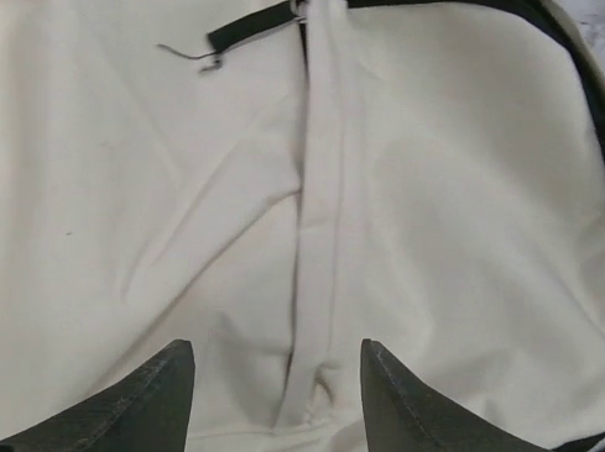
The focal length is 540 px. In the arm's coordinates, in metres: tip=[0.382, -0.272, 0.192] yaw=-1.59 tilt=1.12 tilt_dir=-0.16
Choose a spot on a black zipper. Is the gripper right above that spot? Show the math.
Black zipper: at (521, 5)
Spot straight below the gripper: (217, 374)
Offset right in the picture ≈ 0.147 m
Offset up in the picture ≈ 0.194 m
Picture right, in the arm's axes = (cos(yaw), sin(yaw)) = (cos(-1.59), sin(-1.59)) = (-0.019, -1.000)
Picture up, in the arm's axes = (-sin(yaw), cos(yaw)) = (1.000, -0.019)
Move = offset right × picture right + offset up × picture up = 0.147 × (-0.019, -1.000) + 0.194 × (1.000, -0.019) = (0.191, -0.151) m
New position = tip + move = (0.382, -0.272) + (0.191, -0.151) = (0.573, -0.423) m
Distance to move = √(0.191² + (-0.151)²) = 0.243 m
Lined up (within 0.02 m)? 0.243 ≥ 0.02, so no
